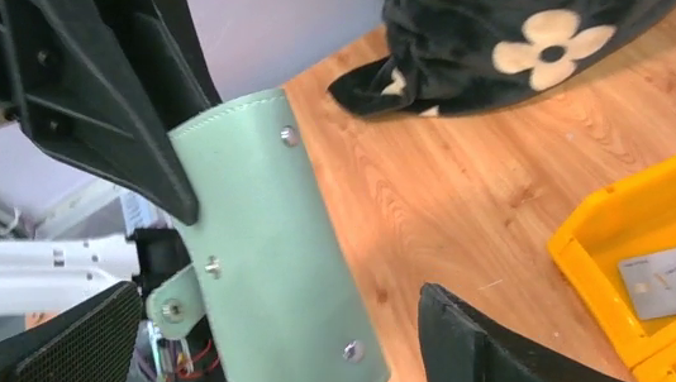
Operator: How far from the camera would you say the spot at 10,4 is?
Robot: ~17.9 cm
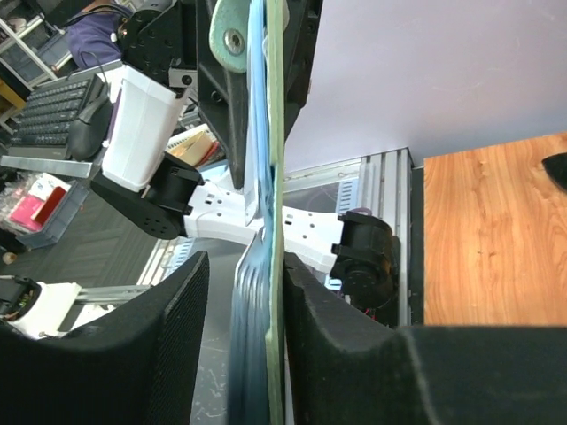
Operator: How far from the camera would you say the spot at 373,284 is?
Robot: ~47.0 cm
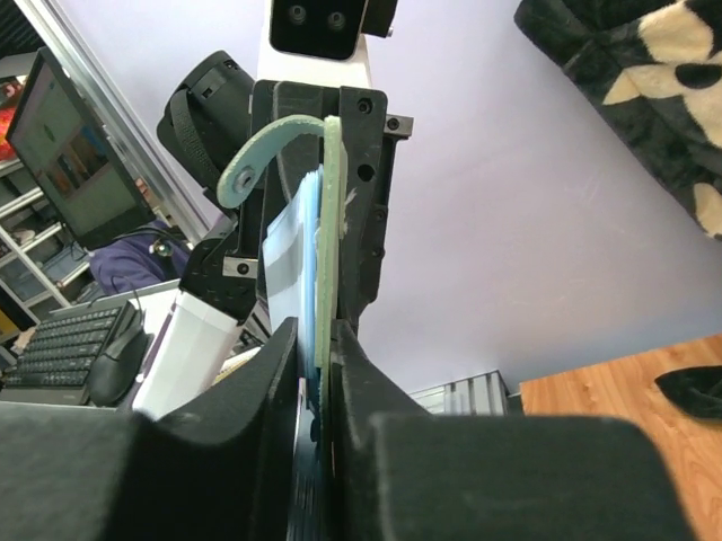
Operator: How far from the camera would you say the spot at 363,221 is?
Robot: ~19.9 cm
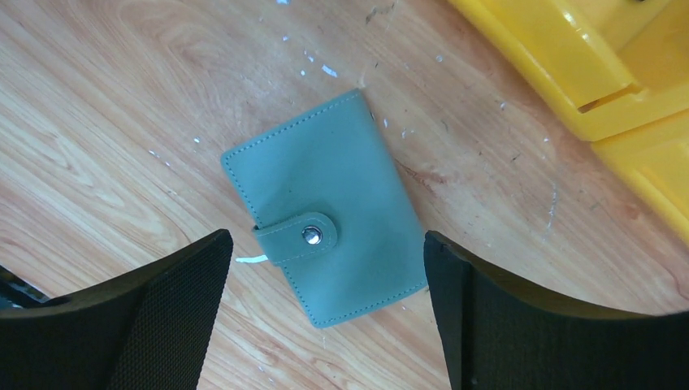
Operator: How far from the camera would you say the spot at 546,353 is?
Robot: ~6.1 cm
